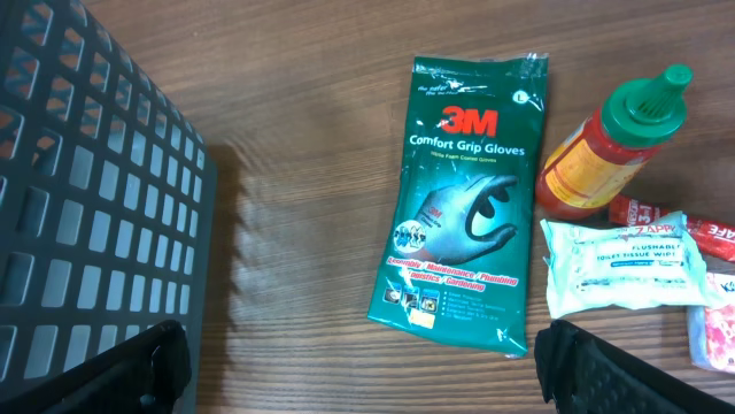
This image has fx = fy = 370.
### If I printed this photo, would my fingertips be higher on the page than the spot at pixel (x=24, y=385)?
Yes.

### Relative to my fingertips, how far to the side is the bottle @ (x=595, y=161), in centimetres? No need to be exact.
For the bottle @ (x=595, y=161): 15 centimetres right.

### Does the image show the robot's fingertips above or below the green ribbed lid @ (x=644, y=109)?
The robot's fingertips appear below the green ribbed lid @ (x=644, y=109) in the image.

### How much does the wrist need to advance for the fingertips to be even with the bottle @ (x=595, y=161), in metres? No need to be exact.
0.17 metres or so.

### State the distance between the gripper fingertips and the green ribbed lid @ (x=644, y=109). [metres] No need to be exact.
It's 0.22 metres.

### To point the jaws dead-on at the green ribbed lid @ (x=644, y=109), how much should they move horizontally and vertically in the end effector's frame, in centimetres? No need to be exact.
Shift 16 centimetres right and 3 centimetres up.

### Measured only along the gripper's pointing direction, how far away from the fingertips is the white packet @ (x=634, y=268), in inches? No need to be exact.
The white packet @ (x=634, y=268): 7 inches.

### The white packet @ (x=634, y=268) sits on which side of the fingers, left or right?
The white packet @ (x=634, y=268)? right.

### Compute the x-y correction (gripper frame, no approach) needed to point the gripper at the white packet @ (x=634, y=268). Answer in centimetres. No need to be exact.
Go 21 centimetres right and 10 centimetres down.

